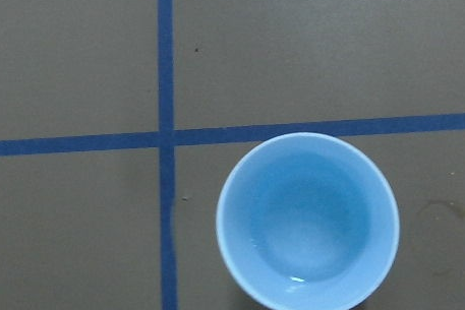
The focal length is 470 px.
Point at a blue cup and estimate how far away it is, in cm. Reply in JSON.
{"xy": [306, 218], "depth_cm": 27.3}
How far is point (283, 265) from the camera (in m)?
0.267
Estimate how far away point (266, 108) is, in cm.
29.4
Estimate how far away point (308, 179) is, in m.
0.275
